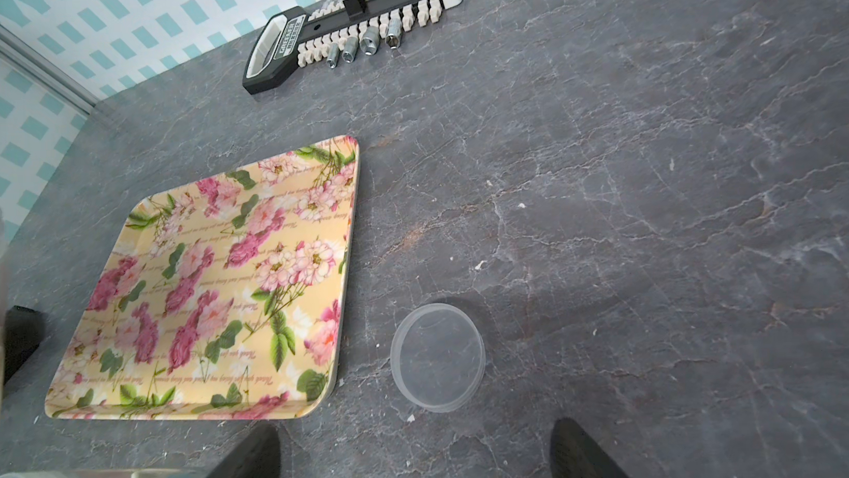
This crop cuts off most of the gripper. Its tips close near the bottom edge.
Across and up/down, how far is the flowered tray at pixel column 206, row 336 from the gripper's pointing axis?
It's 0.166m to the left and 0.093m down.
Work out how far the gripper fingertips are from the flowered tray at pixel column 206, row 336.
Around 0.248m to the flowered tray at pixel column 206, row 336.
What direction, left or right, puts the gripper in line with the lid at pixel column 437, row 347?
The answer is right.
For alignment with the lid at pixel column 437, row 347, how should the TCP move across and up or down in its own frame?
It's 0.014m to the right and 0.051m down in the gripper's frame.
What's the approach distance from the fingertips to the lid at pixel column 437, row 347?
Approximately 0.099m.
